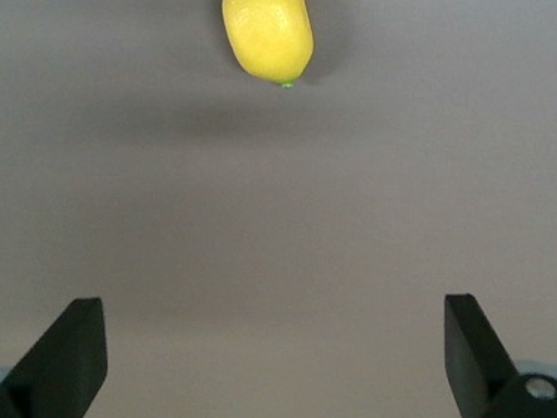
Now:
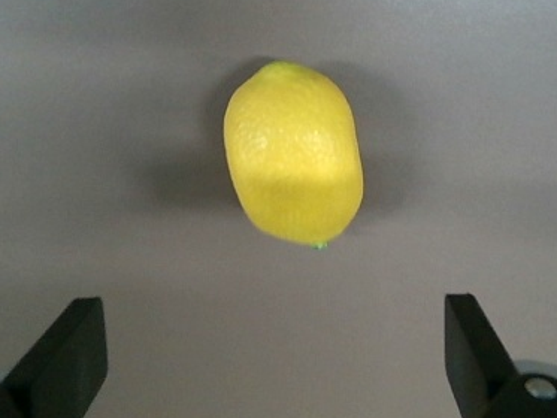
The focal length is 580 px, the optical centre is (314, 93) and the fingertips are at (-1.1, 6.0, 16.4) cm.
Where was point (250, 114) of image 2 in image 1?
out of view
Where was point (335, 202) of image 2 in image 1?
[293, 48]
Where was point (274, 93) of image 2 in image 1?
out of view
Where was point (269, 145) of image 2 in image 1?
[250, 13]
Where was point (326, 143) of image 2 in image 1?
[285, 10]
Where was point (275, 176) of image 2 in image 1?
[254, 32]
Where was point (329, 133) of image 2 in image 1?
[286, 3]
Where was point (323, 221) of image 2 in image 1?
[286, 61]
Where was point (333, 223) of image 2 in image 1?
[293, 63]
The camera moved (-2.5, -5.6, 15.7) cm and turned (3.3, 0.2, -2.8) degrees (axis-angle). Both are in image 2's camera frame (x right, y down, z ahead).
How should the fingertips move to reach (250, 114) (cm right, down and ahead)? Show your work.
Same point in image 1: out of view, so can't triangulate
Depth by eye ≈ 25.0 cm
Right of the camera = (x - centre x) × depth / focal length = (250 - 314) × 25.0 / 580 = -2.8 cm
Down from the camera = (y - centre y) × depth / focal length = (114 - 93) × 25.0 / 580 = 0.9 cm
From the fingertips = (right, down, depth) - fingertips = (-2.8, 0.9, 25.0) - (-1.1, 6.0, 16.4) = (-1.7, -5.1, 8.6) cm
Is that point where the fingertips would close? no
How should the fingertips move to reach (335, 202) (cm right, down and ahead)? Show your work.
Same point in image 1: (293, 48)
Lens distortion: small
Without the rotation = (293, 48) rotated by (-3.3, -0.2, 2.8) degrees = (292, 80)
Shift in y = 80 - 202 = -122 px
Pixels from centre = 80 - 93 = -13 px
Depth = (focal length × move down - pixels from centre × move ahead) / shift = (580 × (-5.6) - (-13) × 15.7) / (-122) = (-3248 - (-204.1)) / (-122) = -3043.9 / (-122) = 24.9 cm
Right of the camera = (x - centre x) × depth / focal length = (335 - 314) × 24.9 / 580 = 0.9 cm
Down from the camera = (y - centre y) × depth / focal length = (202 - 93) × 24.9 / 580 = 4.7 cm
From the fingertips = (right, down, depth) - fingertips = (0.9, 4.7, 24.9) - (-1.1, 6.0, 16.4) = (2.0, -1.3, 8.5) cm
Is that point where the fingertips would close? no
